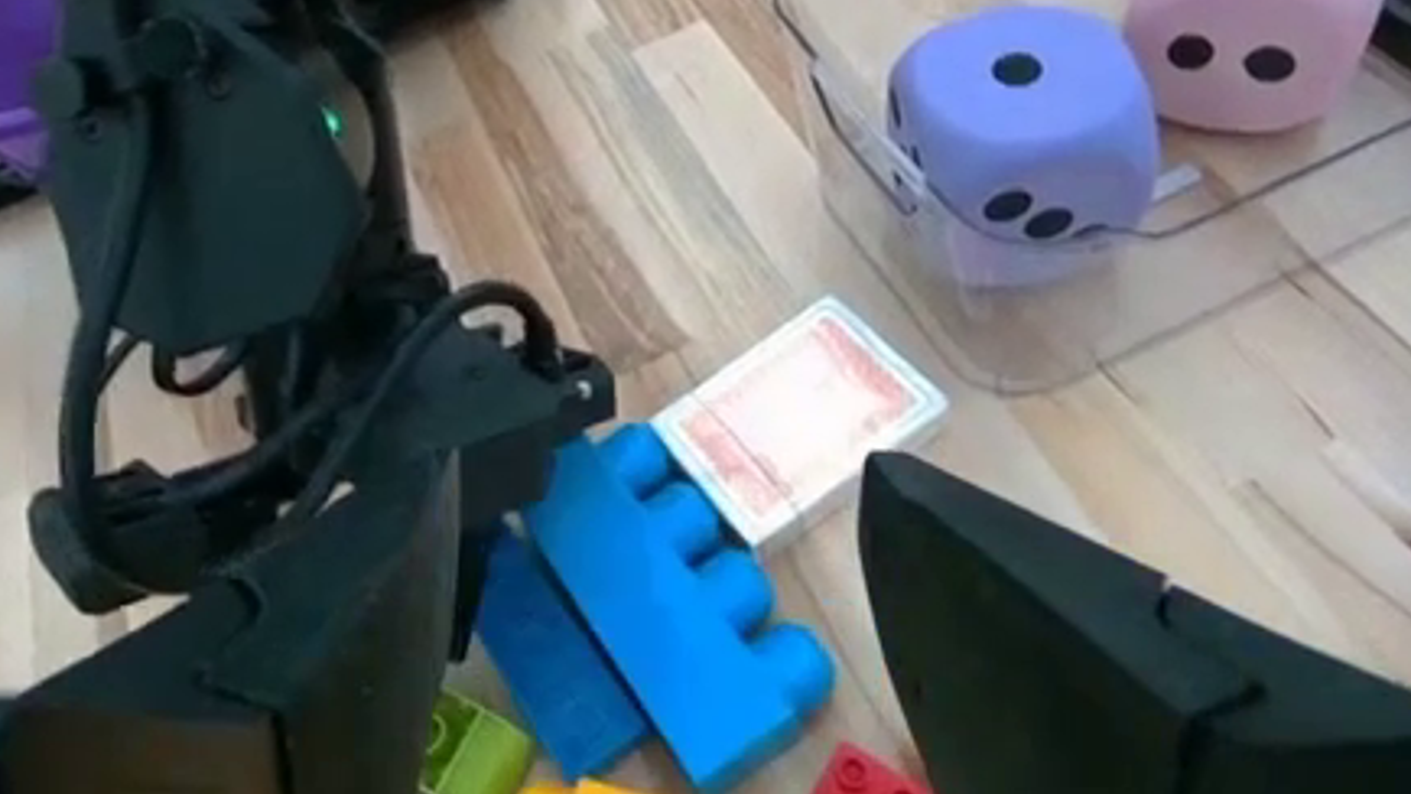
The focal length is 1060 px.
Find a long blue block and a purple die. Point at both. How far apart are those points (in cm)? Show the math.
Long blue block: at (726, 675), depth ≈ 33.4 cm
Purple die: at (1022, 109), depth ≈ 36.6 cm
Difference in the image plane ≈ 21.5 cm
Depth difference = 36.6 - 33.4 = 3.2 cm
Straight-line distance = √(difference in the image plane² + depth difference²) = √(21.5² + 3.2²) = 21.7 cm
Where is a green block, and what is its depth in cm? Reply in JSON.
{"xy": [479, 750], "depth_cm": 35.0}
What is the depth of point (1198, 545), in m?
0.350
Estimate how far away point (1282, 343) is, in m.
0.382
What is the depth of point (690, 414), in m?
0.405
